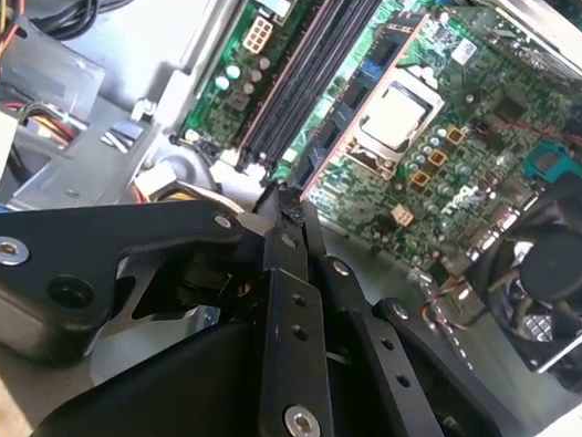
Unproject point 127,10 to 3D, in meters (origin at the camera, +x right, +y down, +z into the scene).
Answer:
(-0.103, -0.131, 0.275)

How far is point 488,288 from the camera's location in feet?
0.94

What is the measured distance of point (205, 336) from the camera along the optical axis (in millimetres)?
80

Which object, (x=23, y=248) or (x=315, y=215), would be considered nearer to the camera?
(x=23, y=248)

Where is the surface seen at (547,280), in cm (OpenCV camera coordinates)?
(14.6, 3.6, 25.4)

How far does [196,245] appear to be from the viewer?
0.10 metres

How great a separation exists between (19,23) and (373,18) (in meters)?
0.20

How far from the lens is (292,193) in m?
0.16

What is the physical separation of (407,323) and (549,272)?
18.5 centimetres

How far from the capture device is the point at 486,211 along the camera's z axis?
34.7cm

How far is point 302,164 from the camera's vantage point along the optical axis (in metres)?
0.17

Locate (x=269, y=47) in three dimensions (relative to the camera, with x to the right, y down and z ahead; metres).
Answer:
(-0.013, -0.105, 0.271)

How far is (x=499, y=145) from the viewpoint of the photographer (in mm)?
320

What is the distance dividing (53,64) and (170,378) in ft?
0.74

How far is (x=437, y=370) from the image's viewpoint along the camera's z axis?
99 millimetres

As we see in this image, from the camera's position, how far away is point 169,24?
28.1 cm

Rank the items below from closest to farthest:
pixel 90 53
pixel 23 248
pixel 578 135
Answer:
pixel 23 248 < pixel 90 53 < pixel 578 135

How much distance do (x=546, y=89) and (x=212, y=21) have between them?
0.23 m

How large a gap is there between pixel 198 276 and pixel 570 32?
0.22m

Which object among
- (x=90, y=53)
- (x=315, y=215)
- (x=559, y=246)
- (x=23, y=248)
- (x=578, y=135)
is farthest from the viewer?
(x=578, y=135)

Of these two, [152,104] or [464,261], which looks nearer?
[152,104]

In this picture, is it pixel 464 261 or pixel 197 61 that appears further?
pixel 464 261
